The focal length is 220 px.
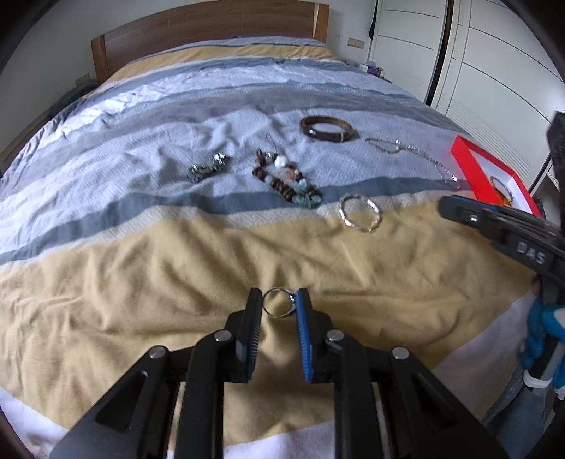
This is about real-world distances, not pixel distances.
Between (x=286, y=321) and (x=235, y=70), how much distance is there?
2.634 ft

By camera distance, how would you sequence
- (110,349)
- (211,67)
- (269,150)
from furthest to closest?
1. (211,67)
2. (269,150)
3. (110,349)

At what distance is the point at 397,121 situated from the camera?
1.031 ft

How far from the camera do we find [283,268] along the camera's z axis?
0.142 meters

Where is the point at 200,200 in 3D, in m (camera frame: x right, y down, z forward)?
(-0.066, -0.031, 0.171)

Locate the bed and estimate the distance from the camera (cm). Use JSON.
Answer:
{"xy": [141, 282], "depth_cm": 12.0}

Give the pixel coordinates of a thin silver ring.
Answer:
(277, 306)

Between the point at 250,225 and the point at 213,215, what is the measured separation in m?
0.031

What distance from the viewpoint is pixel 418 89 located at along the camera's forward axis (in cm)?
105.2

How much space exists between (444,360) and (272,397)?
122 mm

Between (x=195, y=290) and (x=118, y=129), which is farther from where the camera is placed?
(x=118, y=129)

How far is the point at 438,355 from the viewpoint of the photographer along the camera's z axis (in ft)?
0.340

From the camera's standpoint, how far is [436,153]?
0.267 meters

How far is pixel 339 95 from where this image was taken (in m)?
0.386

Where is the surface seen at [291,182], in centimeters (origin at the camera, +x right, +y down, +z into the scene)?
(1.2, -5.2, 19.7)

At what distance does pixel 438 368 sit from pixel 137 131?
17.91 inches

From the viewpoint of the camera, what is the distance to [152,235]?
0.139 metres

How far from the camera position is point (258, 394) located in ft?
0.289

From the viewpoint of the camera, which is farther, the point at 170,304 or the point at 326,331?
the point at 170,304
